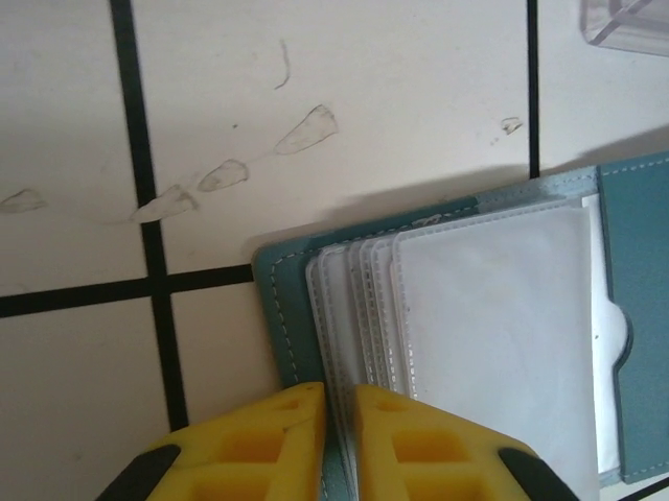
* **camera range to the spot at pixel (16, 290):** 7.5cm.
* **depth reading for the spot at pixel (620, 433):** 13.1cm.
* **the spot at pixel (578, 331) z distance from camera:** 10.5cm.
* **range to the spot at pixel (91, 455):** 8.3cm.
* **the spot at pixel (365, 191) depth (from camera):** 9.7cm.
* **camera depth of the spot at pixel (38, 246):** 7.6cm.
